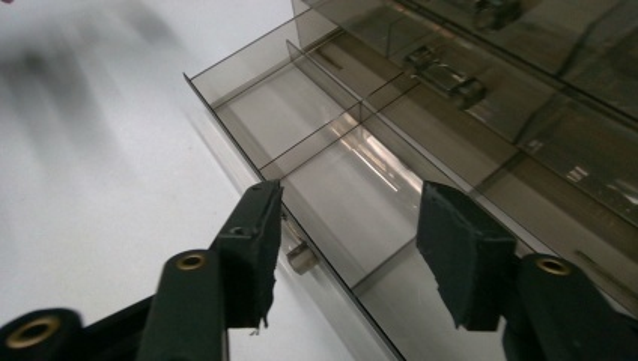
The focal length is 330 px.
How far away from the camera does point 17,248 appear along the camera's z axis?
0.18 metres

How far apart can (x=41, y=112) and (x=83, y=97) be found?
0.103 ft

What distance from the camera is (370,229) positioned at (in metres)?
0.16

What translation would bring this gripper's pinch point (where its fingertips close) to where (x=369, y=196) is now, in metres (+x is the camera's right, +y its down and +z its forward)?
(0.017, 0.002, 0.054)

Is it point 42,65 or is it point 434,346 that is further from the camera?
point 42,65

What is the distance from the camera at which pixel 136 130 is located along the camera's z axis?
0.703 feet

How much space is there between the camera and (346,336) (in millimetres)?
135

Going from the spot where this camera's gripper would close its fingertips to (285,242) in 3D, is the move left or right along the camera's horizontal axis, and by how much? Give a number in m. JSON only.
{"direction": "left", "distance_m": 0.025}

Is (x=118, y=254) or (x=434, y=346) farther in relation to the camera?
(x=118, y=254)

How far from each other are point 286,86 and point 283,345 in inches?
6.03

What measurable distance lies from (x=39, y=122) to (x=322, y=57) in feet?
0.68

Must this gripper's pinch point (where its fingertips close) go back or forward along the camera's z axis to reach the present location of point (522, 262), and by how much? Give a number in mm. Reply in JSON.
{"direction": "back", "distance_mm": 47}

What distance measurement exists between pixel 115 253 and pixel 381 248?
136 mm

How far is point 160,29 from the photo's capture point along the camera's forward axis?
27.2 centimetres

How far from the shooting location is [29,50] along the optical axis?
0.28 m

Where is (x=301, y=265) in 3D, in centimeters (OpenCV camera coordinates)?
(-0.7, 3.5, 13.6)

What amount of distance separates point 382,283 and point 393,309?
0.01 metres

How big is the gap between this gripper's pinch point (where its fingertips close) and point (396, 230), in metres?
0.05

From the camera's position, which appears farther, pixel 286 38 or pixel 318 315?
pixel 286 38

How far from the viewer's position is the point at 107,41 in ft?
0.90

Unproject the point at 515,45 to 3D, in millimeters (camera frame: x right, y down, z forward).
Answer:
(63, -43, 104)

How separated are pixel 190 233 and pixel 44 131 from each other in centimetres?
14.9

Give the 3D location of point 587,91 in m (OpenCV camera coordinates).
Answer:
(0.079, -0.026, 0.095)

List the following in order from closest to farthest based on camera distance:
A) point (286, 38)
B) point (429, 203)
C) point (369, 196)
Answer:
point (429, 203)
point (369, 196)
point (286, 38)

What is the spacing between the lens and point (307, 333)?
13.8cm

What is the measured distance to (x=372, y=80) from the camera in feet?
0.67

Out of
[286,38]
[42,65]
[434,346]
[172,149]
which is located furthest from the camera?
[42,65]
